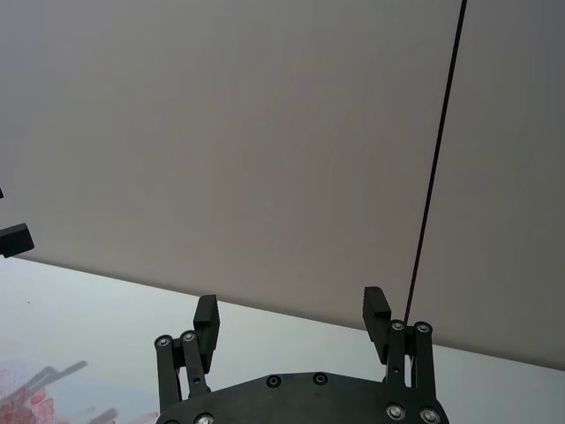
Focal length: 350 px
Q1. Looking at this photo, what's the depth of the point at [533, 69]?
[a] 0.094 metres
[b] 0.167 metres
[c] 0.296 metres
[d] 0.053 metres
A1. c

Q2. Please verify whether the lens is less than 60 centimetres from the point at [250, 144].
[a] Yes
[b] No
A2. a

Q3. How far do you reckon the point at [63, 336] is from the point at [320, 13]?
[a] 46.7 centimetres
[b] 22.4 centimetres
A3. a

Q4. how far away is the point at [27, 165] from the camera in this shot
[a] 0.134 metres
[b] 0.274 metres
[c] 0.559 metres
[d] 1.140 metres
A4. c

